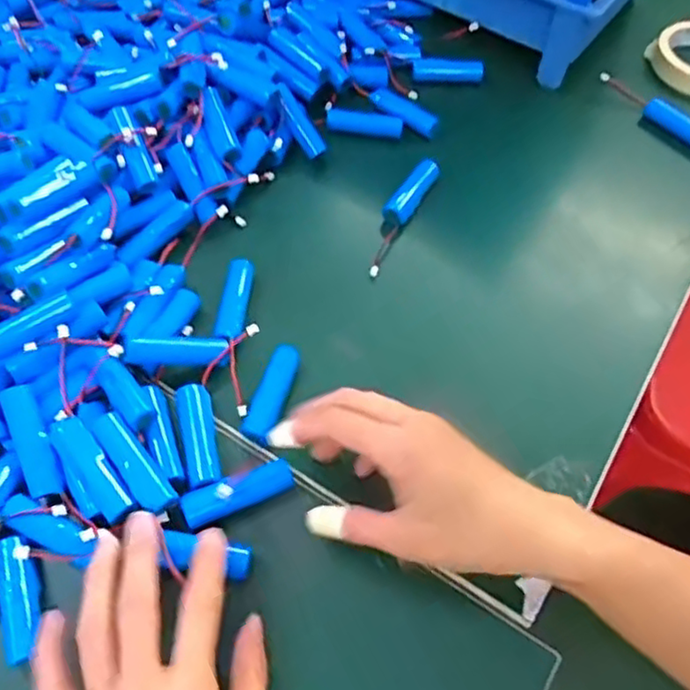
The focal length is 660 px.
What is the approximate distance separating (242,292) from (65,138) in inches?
7.06

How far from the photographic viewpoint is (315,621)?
0.38 metres

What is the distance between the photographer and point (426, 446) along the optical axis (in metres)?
0.35

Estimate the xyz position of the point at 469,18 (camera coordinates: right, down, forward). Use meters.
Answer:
(0.119, -0.312, 0.634)

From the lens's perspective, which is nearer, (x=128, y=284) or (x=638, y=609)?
(x=638, y=609)

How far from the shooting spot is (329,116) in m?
0.59

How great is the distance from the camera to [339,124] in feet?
1.91

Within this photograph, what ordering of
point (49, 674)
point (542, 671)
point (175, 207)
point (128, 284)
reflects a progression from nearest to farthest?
point (49, 674) < point (542, 671) < point (128, 284) < point (175, 207)

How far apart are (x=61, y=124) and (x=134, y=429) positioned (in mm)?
266

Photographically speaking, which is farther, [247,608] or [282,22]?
[282,22]

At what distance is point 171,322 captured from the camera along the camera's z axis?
463 mm

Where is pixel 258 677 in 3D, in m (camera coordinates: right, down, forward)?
(-0.045, 0.172, 0.344)

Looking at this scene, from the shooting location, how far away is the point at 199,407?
0.42 m

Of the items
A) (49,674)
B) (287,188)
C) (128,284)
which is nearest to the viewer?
(49,674)

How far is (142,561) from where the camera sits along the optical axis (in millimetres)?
337

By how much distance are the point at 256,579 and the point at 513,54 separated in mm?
522

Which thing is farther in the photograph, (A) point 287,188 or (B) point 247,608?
(A) point 287,188

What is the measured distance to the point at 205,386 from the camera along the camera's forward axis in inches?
17.27

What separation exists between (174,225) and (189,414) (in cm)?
15.6

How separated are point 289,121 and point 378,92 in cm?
9.7

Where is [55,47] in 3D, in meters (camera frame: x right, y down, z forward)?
(-0.256, -0.263, 0.586)

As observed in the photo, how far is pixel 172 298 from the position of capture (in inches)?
18.38

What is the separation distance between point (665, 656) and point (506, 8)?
21.20 inches
